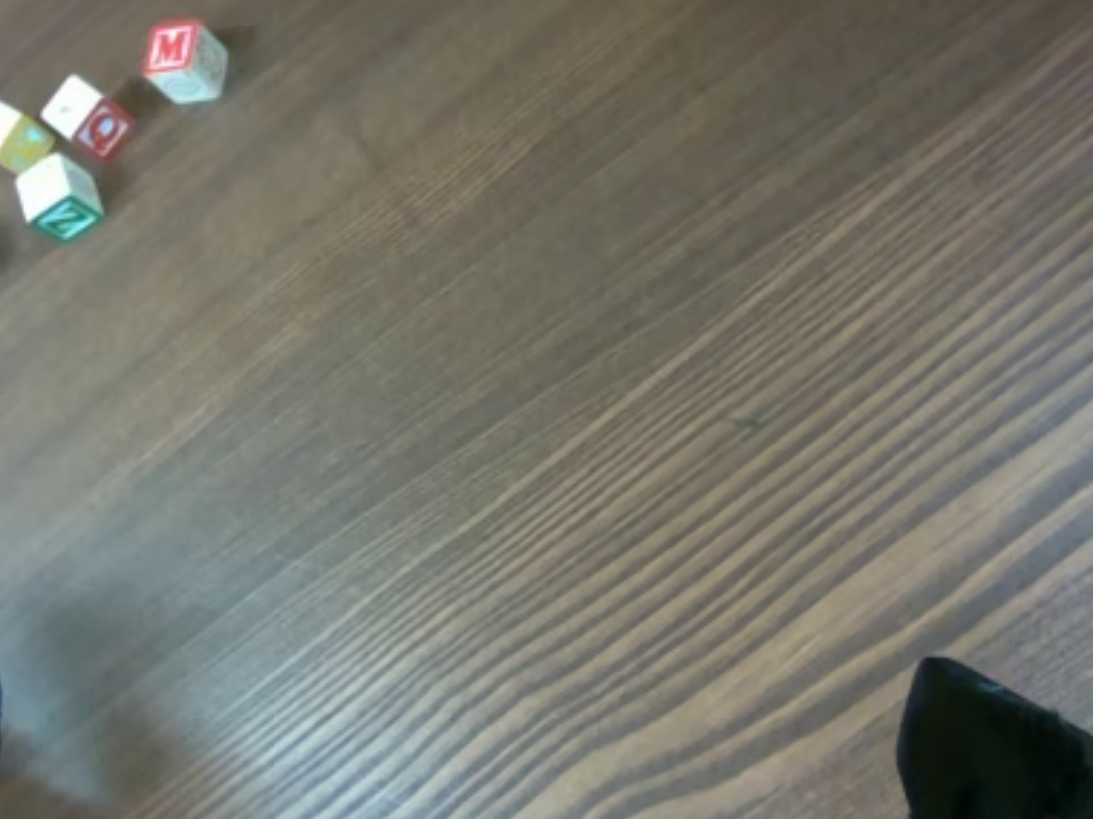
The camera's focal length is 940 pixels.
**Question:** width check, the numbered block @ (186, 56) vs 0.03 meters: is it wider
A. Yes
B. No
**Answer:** A. Yes

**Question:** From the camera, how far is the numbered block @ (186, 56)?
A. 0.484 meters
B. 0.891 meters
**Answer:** A. 0.484 meters

